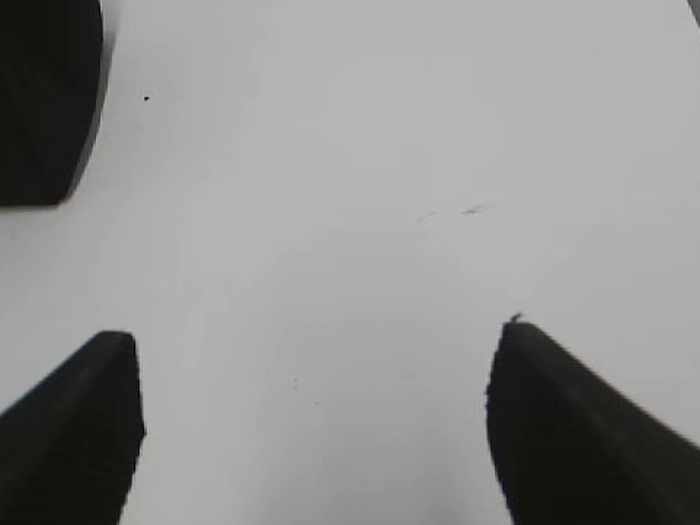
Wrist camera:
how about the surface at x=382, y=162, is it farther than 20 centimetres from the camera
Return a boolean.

true

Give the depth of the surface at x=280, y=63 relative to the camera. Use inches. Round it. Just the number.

19

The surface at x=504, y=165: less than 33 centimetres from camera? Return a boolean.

false

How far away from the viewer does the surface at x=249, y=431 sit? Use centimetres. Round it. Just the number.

34

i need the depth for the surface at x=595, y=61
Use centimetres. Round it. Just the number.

48

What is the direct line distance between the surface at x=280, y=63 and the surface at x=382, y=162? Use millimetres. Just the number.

109

